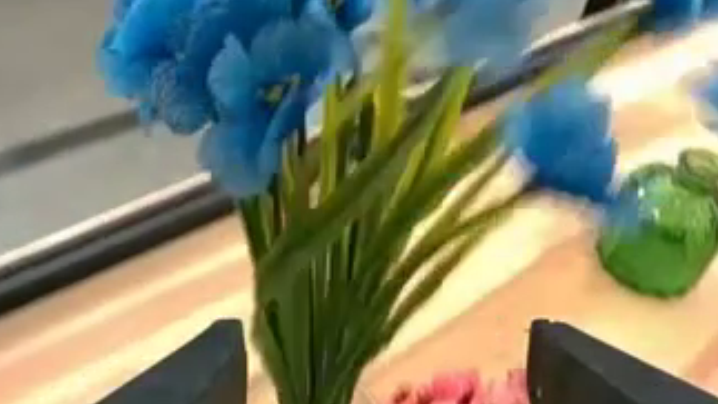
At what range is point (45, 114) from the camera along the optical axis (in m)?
1.778

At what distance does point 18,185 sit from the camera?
5.259 ft

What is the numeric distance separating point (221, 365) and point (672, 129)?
0.532 metres

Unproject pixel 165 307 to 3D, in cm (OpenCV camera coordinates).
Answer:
(-10.8, 5.8, 39.3)

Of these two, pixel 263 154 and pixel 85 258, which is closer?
pixel 263 154

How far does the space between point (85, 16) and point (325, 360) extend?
2.174m

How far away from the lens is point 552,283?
0.434 meters

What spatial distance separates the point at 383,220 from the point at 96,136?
1728mm

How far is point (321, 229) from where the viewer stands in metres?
0.137

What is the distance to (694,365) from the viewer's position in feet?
1.319

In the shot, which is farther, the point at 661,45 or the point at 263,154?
the point at 661,45

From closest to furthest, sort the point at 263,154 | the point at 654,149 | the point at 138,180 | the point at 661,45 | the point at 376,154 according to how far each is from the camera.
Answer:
the point at 263,154
the point at 376,154
the point at 654,149
the point at 661,45
the point at 138,180

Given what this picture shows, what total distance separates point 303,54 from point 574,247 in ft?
1.230

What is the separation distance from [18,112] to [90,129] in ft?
0.647

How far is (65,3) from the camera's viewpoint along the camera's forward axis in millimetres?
2130

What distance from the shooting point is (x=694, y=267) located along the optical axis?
0.417 meters

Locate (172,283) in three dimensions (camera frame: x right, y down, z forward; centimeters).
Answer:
(-10.7, 4.6, 40.5)

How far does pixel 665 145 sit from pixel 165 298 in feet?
1.220

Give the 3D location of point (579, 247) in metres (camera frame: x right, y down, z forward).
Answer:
(0.136, 0.029, 0.455)

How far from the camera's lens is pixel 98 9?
212.8cm

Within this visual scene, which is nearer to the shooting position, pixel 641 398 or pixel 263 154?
pixel 641 398

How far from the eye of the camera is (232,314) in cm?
39.5

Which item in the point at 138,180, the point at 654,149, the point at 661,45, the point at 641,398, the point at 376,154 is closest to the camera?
the point at 641,398
